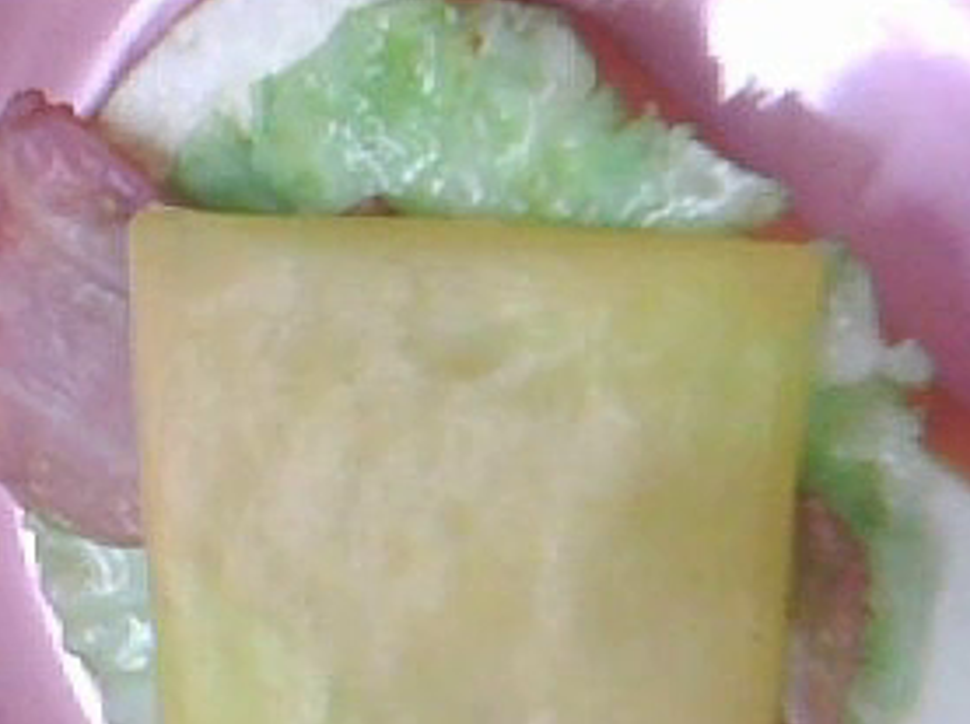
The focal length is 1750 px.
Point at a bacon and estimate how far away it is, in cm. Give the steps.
Position in the image: (29, 396)
Endpoints: (26, 504), (46, 102)
Size in the image = sqrt((46 - 26)^2 + (504 - 102)^2) = 402 px
Physical size: about 5.1 cm
Depth = focal length * physical size / size in the image = 1750 * 5.1 / 402 = 22.2 cm
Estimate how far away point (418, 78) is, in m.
0.19
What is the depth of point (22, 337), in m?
0.22
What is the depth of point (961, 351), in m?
0.20
